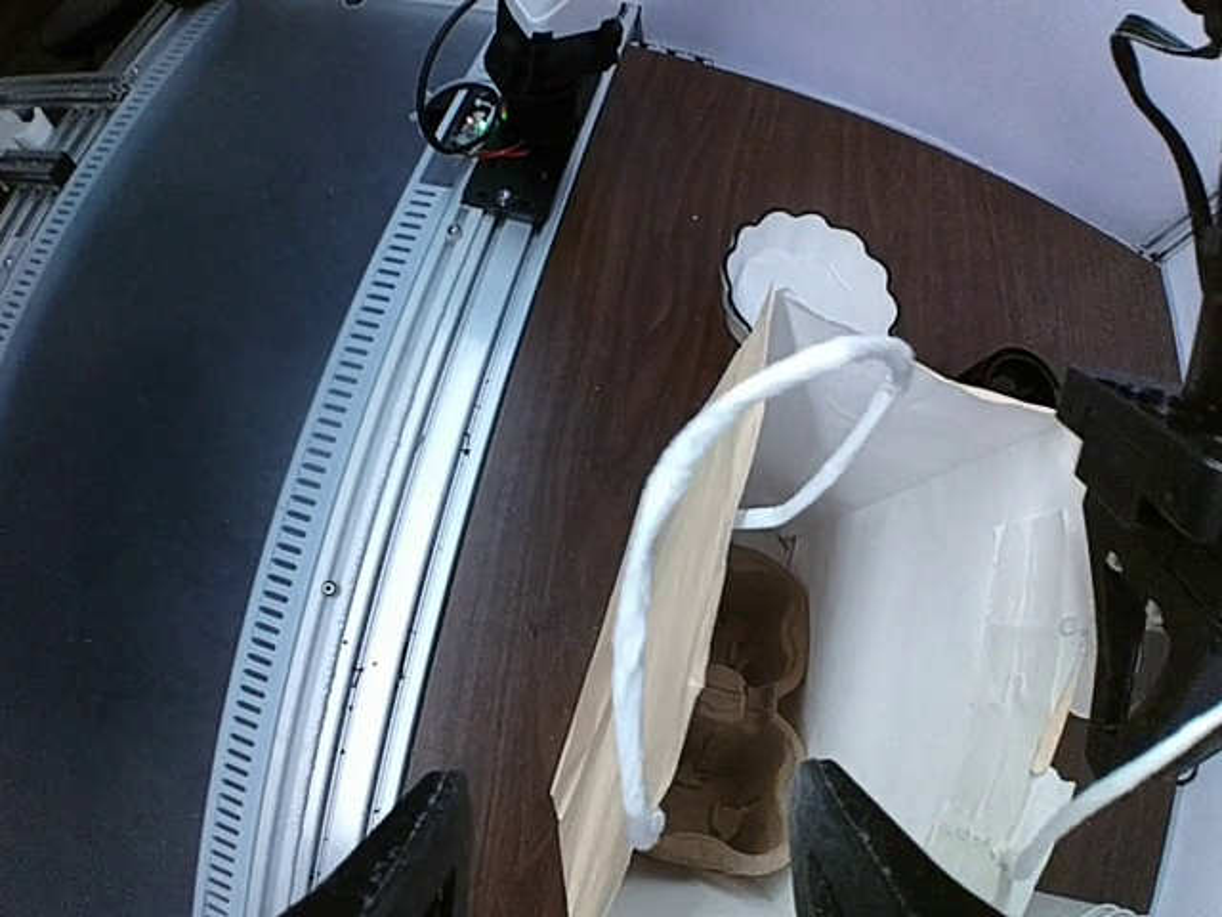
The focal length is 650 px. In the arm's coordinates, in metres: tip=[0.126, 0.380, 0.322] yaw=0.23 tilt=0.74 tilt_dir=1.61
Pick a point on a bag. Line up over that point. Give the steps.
Bag: pixel (930, 535)
Spot straight below the gripper: (548, 693)
Gap right in the image ≈ 0.158 m
Gap up in the image ≈ 0.067 m
Image right, in the arm's axes = (cos(yaw), sin(yaw)) = (cos(0.23), sin(0.23)) = (0.974, 0.228)
Image up, in the arm's axes = (-sin(yaw), cos(yaw)) = (-0.228, 0.974)
Move = gap right * image right + gap up * image up = 0.158 * (0.974, 0.228) + 0.067 * (-0.228, 0.974) = (0.139, 0.101) m
Target = tip + move = (0.126, 0.380) + (0.139, 0.101) = (0.265, 0.481) m
Length of the move = sqrt(0.139^2 + 0.101^2) = 0.172 m
Lined up before moving (within 0.02 m)? 0.172 >= 0.02, so no
